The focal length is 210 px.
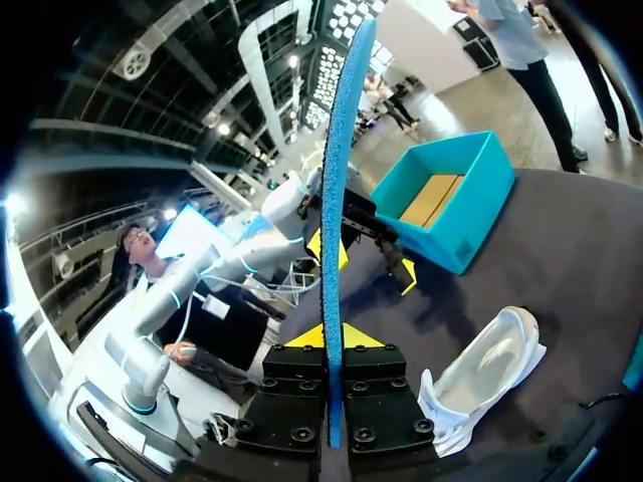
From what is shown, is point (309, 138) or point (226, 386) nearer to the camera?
point (226, 386)

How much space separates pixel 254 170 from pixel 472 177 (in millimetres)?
7910

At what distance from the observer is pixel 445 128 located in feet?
9.045

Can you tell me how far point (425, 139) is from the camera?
3.129m

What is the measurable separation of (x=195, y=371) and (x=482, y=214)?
3.380m

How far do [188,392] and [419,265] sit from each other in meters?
3.003

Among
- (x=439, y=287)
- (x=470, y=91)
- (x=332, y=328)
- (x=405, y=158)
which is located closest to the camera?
(x=332, y=328)

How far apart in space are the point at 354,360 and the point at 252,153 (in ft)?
26.880

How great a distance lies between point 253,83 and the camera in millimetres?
4463

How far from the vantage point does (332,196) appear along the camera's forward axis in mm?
65

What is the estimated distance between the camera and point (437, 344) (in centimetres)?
32.6

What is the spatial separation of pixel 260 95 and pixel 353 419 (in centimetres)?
743.1

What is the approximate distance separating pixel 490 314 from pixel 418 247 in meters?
0.236

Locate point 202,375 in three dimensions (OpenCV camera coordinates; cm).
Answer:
(-187.7, 180.7, 213.3)

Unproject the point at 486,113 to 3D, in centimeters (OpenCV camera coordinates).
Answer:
(211.4, -186.2, 194.5)

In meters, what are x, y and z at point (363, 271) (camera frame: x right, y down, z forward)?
(0.092, 0.083, 0.704)

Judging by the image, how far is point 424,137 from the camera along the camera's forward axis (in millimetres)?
3211

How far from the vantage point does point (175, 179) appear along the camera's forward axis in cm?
488.1

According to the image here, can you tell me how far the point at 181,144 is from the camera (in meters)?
4.352

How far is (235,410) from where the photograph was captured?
7.054 ft

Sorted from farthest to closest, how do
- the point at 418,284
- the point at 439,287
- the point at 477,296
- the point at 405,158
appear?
1. the point at 405,158
2. the point at 418,284
3. the point at 439,287
4. the point at 477,296

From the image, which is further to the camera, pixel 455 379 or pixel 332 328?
pixel 455 379
